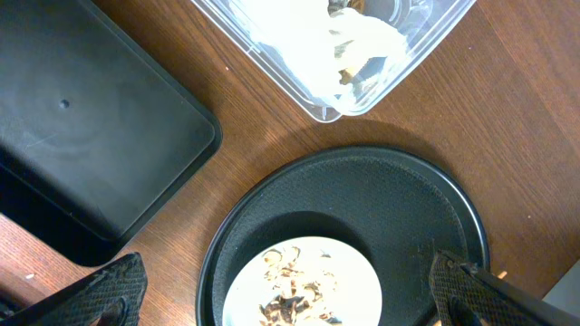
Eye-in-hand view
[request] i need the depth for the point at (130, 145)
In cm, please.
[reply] roughly 29.5 centimeters
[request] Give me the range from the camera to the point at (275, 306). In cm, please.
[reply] roughly 33.2 centimeters
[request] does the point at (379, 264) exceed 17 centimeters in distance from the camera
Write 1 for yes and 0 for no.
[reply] 1
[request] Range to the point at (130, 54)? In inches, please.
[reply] roughly 11.1 inches
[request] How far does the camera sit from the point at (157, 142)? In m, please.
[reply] roughly 0.299 meters
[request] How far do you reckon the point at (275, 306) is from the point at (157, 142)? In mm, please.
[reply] roughly 221 millimeters
